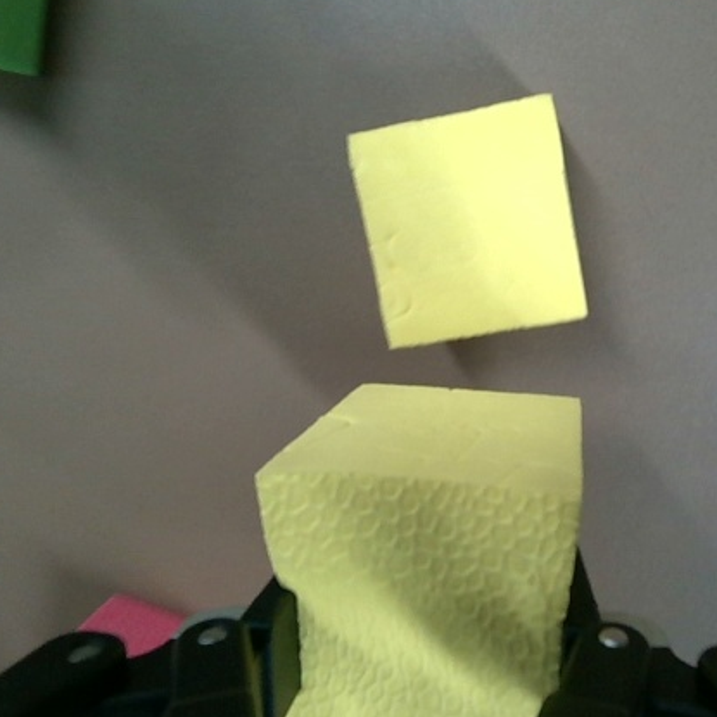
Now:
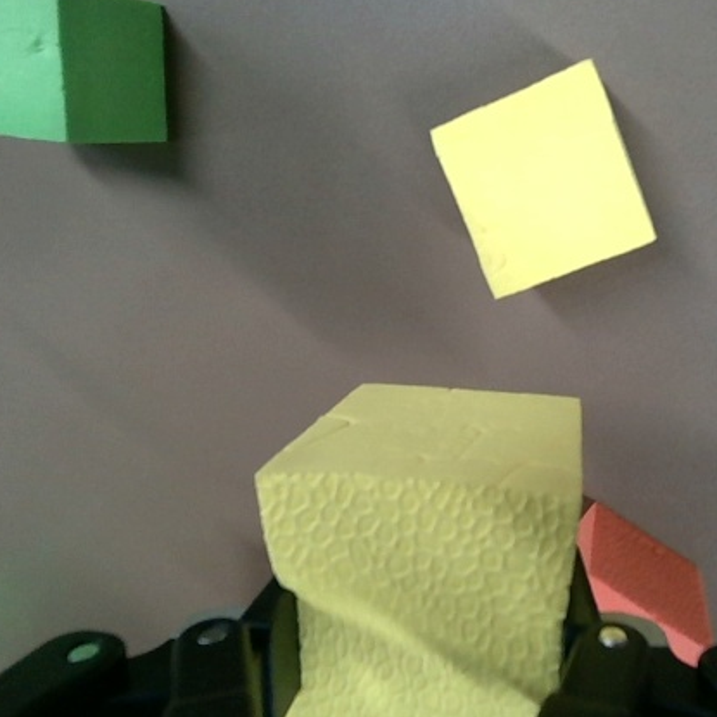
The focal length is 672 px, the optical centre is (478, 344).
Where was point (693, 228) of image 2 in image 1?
[626, 304]
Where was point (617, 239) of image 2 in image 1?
[544, 307]
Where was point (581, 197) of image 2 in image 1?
[511, 251]
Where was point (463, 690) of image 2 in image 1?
moved
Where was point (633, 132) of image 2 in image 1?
[581, 185]
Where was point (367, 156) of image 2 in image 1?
[276, 147]
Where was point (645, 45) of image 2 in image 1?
[611, 93]
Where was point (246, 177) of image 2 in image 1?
[127, 139]
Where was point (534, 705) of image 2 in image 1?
moved
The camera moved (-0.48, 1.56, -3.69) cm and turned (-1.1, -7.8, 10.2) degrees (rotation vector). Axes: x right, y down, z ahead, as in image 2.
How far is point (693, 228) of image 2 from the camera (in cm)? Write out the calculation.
Same point in image 1: (626, 304)
Lens distortion: small
With the camera's turn undone = (626, 304) rotated by (1.1, 7.8, -10.2) degrees = (714, 254)
Shift in y = 254 - 228 = 26 px
Pixels from centre = 254 - 344 = -90 px
Depth = (focal length * move down - pixels from centre * move ahead) / shift = (672 * 1.56 - (-90) * (-3.69)) / 26 = (1048.32 - 332.1) / 26 = 716.22 / 26 = 27.5 cm
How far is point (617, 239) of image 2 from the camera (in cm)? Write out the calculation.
Same point in image 1: (544, 307)
Lens distortion: small
With the camera's turn undone = (544, 307) rotated by (1.1, 7.8, -10.2) degrees = (629, 273)
Shift in y = 273 - 239 = 34 px
Pixels from centre = 273 - 344 = -71 px
Depth = (focal length * move down - pixels from centre * move ahead) / shift = (672 * 1.56 - (-71) * (-3.69)) / 34 = (1048.32 - 261.99) / 34 = 786.33 / 34 = 23.1 cm
